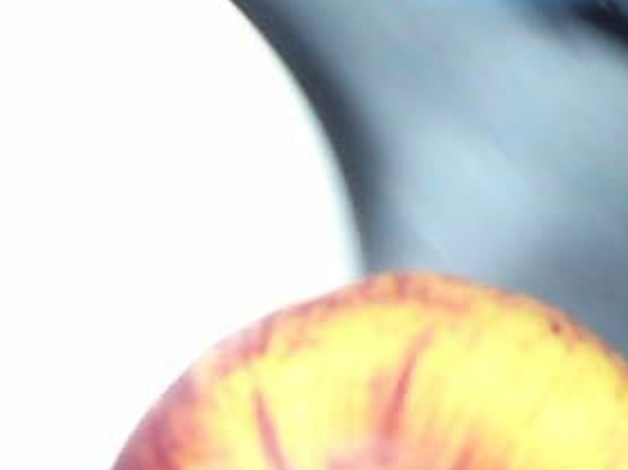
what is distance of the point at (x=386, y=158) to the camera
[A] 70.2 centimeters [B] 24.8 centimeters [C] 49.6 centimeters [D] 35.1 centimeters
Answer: B
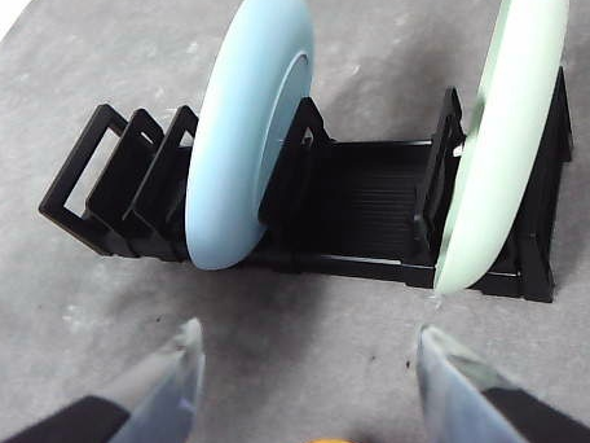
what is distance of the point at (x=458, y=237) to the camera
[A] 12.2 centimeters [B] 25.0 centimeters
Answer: B
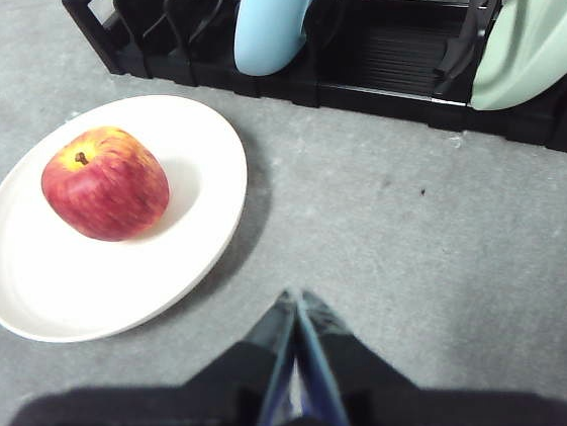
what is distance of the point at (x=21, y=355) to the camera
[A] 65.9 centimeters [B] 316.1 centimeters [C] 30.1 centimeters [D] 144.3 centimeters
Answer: C
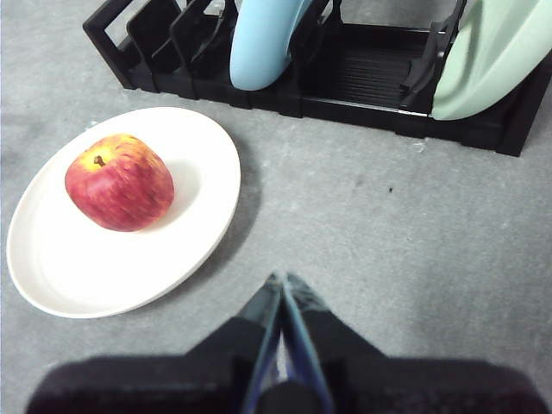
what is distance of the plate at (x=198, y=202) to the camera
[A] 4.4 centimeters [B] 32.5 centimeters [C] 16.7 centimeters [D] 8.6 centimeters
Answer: B
